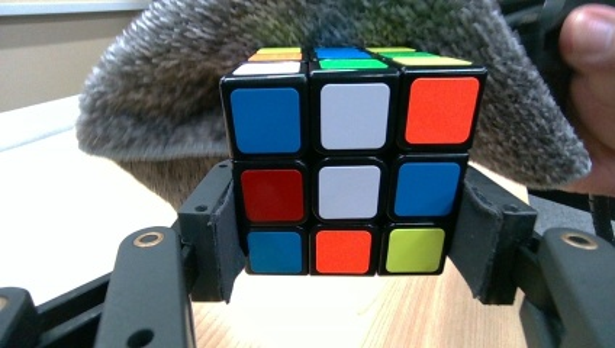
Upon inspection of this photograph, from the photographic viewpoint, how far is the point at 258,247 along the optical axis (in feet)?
0.30

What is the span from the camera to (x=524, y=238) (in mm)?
70

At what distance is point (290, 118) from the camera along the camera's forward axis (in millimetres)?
74

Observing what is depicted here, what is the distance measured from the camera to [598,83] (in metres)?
0.12

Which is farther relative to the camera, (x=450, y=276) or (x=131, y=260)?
(x=450, y=276)

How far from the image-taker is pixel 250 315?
0.23 metres

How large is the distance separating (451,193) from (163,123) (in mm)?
112

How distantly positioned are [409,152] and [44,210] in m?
0.37

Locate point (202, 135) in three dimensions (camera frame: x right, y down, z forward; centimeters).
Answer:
(-4.5, -1.6, 13.4)

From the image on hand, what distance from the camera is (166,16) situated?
0.11 m

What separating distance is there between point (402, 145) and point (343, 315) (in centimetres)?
19.1

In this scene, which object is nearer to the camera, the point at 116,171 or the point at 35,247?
the point at 35,247

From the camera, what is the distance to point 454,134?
2.99 inches

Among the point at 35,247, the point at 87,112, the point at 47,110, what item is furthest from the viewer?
the point at 47,110

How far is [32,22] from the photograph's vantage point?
1238mm

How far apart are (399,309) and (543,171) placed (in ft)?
0.51

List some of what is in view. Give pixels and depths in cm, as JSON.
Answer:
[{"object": "cloth", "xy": [501, 93], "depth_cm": 11.4}, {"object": "colourful puzzle cube", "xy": [353, 177], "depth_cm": 8.1}]

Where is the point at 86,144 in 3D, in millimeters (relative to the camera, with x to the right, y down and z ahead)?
(-91, -12, 128)
